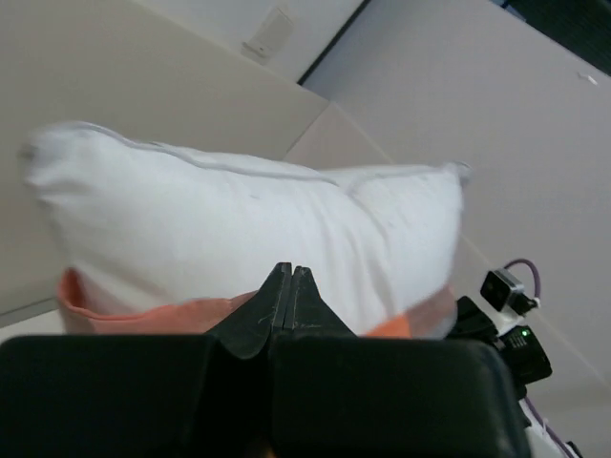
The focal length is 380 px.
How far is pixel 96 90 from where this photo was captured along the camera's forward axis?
0.388 meters

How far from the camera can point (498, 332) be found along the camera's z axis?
0.449 m

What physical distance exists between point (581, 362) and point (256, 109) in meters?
0.852

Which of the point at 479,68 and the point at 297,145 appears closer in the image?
the point at 479,68

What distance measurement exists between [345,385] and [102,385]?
0.068 ft

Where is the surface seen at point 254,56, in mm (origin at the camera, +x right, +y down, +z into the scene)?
(-83, -286, 608)

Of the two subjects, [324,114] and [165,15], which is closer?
[165,15]

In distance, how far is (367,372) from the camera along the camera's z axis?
0.107 ft

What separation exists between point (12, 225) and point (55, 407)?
1.798 feet

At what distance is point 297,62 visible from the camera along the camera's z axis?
723mm

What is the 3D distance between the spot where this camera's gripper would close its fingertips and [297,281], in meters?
0.028

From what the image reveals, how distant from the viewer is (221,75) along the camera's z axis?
52.9 cm

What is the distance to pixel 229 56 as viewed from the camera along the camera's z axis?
513 millimetres

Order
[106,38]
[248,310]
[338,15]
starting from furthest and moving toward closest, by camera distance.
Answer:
[338,15] → [106,38] → [248,310]

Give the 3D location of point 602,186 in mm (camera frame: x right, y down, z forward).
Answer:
(577, -89, 720)

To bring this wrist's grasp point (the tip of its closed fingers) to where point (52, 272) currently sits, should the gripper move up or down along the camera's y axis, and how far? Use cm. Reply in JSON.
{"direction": "down", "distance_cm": 5.0}

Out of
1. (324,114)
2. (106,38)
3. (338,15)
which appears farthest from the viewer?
(324,114)

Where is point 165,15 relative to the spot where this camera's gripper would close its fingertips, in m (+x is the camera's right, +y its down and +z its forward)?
(-0.141, -0.244, 0.240)

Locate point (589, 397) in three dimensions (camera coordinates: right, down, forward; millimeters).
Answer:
(612, 356, 800)

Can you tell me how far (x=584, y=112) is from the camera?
0.709m

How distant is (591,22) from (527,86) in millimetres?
2008

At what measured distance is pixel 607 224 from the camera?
2.392ft

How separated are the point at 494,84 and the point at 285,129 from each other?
0.446 metres

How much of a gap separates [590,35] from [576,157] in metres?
2.088

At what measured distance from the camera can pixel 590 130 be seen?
2.332 feet

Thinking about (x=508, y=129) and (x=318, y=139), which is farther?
(x=318, y=139)

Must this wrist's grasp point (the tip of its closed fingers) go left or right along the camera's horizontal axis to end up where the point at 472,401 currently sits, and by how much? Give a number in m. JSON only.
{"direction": "right", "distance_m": 0.020}
